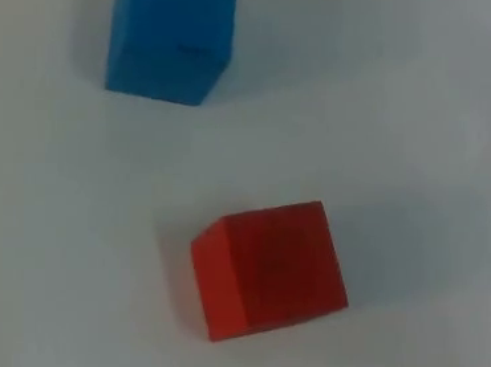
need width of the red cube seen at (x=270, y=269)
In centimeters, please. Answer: Approx. 6.6 centimeters
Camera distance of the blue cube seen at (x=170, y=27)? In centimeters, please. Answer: Approx. 35.9 centimeters
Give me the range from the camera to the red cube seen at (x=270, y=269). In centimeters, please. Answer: Approx. 34.2 centimeters
